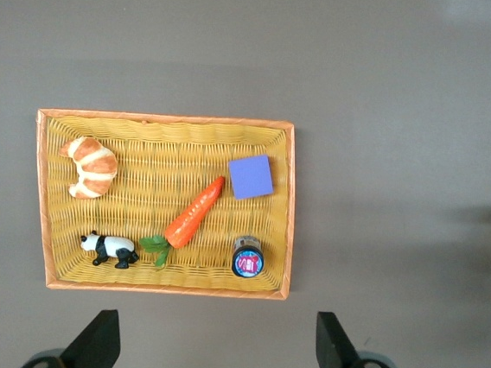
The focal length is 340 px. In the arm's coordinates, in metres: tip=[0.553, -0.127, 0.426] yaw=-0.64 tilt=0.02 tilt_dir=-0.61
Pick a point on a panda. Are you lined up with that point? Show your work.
Panda: at (110, 246)
Spot straight below the gripper: (228, 219)
Gap right in the picture ≈ -0.198 m
Gap up in the picture ≈ -0.037 m
Picture right, in the arm's axes = (cos(yaw), sin(yaw)) = (cos(-0.64), sin(-0.64)) = (0.802, -0.597)
Picture up, in the arm's axes = (-sin(yaw), cos(yaw)) = (0.597, 0.802)
Move = gap right * picture right + gap up * picture up = -0.198 * (0.802, -0.597) + (-0.037) * (0.597, 0.802) = (-0.181, 0.089) m
New position = tip + move = (0.553, -0.127) + (-0.181, 0.089) = (0.372, -0.038) m
Distance to move = sqrt((-0.181)^2 + 0.089^2) = 0.202 m
Lined up (within 0.02 m)? 0.202 >= 0.02, so no
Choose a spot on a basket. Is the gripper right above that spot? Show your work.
Basket: at (169, 155)
Spot straight below the gripper: (228, 219)
Gap right in the picture ≈ -0.097 m
Gap up in the picture ≈ 0.112 m
Picture right, in the arm's axes = (cos(yaw), sin(yaw)) = (cos(-0.64), sin(-0.64)) = (0.802, -0.597)
Picture up, in the arm's axes = (-sin(yaw), cos(yaw)) = (0.597, 0.802)
Move = gap right * picture right + gap up * picture up = -0.097 * (0.802, -0.597) + 0.112 * (0.597, 0.802) = (-0.011, 0.148) m
New position = tip + move = (0.553, -0.127) + (-0.011, 0.148) = (0.542, 0.021) m
Distance to move = sqrt((-0.011)^2 + 0.148^2) = 0.148 m
Lined up (within 0.02 m)? 0.148 >= 0.02, so no
